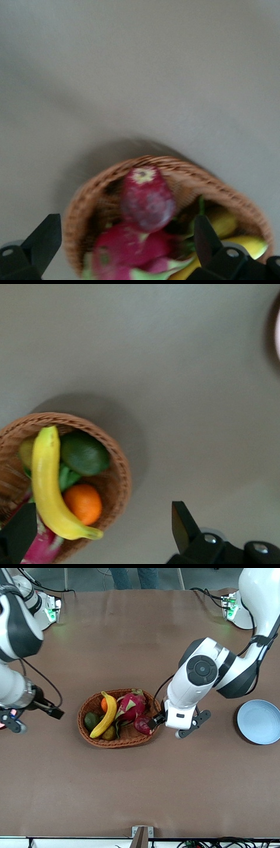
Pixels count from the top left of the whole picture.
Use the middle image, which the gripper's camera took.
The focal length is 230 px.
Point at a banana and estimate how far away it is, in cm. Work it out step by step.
Pixel: (49, 481)
Edges: (34, 441), (77, 538)
Apparent span = √((77 - 34)² + (538 - 441)²) = 106 px
Physical span ≈ 16.7 cm
Distance = focal length × physical span / apparent span = 230 × 16.7 / 106 = 36.2 cm
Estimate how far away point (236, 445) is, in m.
0.424
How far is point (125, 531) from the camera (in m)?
0.484
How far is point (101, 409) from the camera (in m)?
0.407
